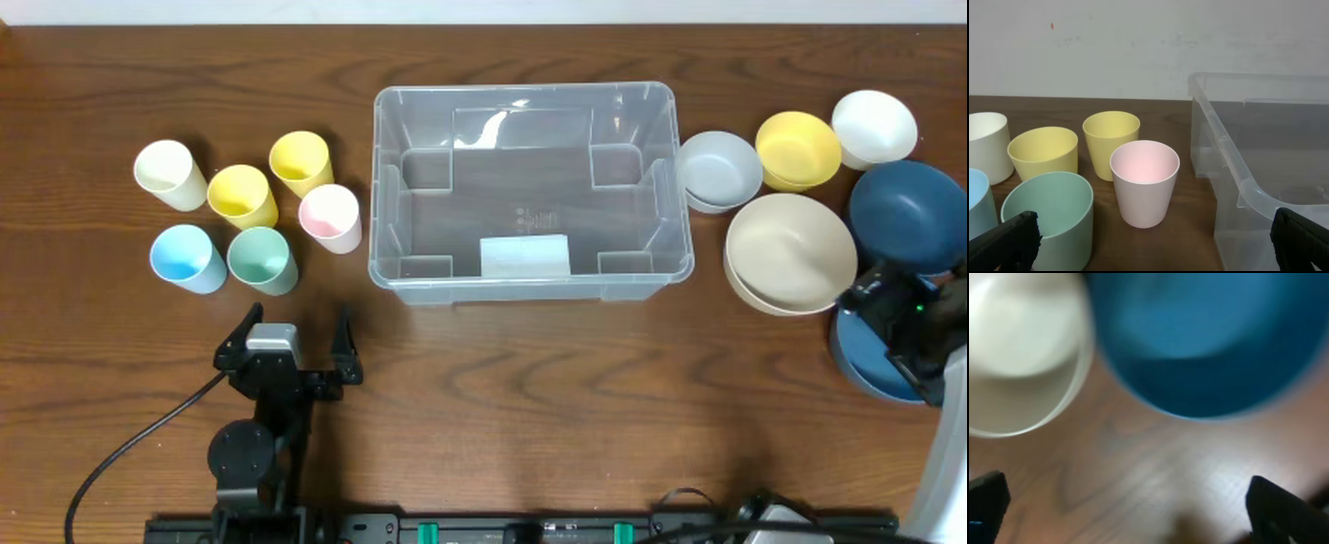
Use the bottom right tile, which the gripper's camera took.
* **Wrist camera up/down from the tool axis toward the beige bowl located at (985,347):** Up.
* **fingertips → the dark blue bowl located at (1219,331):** 18.8 centimetres.
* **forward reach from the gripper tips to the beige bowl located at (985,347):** 18.9 centimetres.
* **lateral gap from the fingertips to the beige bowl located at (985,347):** 14.5 centimetres left.
